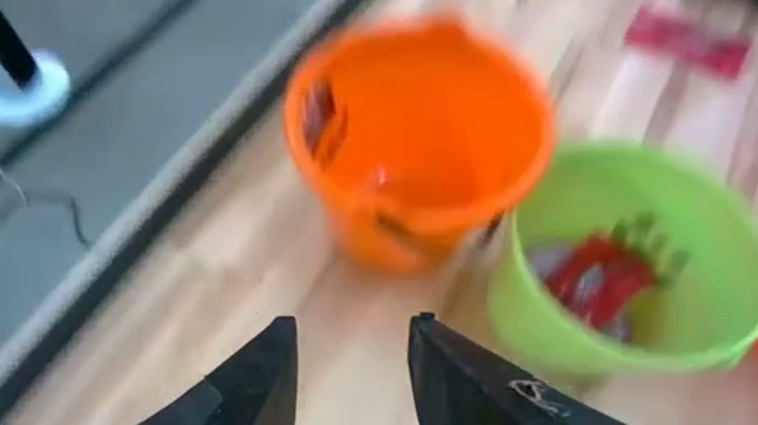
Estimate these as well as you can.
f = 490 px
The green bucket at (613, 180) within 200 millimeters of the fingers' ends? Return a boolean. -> False
